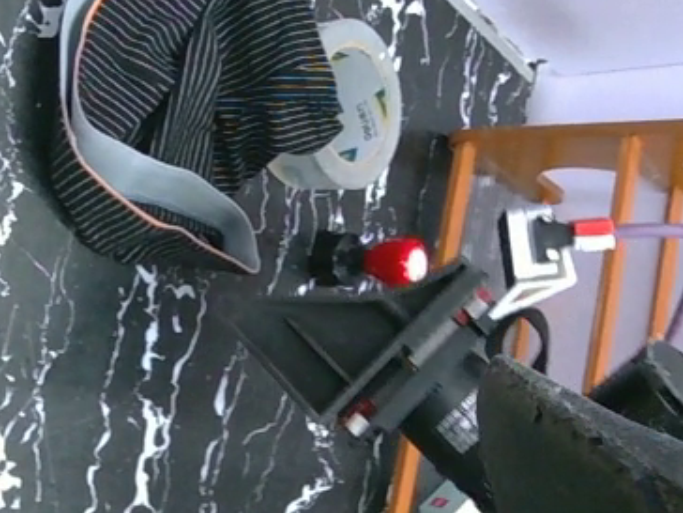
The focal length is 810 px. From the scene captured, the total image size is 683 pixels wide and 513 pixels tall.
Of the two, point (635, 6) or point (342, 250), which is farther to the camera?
point (635, 6)

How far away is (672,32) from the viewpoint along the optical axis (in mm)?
760

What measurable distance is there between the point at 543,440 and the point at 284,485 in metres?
0.481

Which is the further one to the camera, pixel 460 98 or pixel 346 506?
pixel 460 98

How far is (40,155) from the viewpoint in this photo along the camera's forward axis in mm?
400

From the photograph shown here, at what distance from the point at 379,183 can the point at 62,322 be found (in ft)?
1.002

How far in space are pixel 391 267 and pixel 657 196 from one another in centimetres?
27.5

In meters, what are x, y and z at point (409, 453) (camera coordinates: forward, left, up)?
(0.664, -0.054, -0.160)

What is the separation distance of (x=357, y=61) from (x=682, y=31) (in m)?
0.351

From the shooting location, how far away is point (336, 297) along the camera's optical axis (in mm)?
380

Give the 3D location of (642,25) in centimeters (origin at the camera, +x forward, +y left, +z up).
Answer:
(75.8, -26.4, 20.4)

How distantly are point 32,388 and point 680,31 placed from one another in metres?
0.632

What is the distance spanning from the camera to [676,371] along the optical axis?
1.207 ft

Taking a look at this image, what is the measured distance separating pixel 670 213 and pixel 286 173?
1.139 ft

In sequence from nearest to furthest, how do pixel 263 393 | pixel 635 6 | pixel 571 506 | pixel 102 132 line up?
pixel 571 506
pixel 102 132
pixel 263 393
pixel 635 6

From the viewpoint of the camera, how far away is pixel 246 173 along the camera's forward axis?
503mm

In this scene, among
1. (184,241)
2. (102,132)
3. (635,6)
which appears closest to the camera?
(102,132)

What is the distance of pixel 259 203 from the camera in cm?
53.7

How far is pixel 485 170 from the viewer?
727mm

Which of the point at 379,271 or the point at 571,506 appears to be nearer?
the point at 571,506

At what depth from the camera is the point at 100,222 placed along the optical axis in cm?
40.7

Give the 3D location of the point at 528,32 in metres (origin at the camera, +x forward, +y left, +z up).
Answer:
(0.792, -0.173, 0.210)

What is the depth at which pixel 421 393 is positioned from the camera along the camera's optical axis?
0.391 m
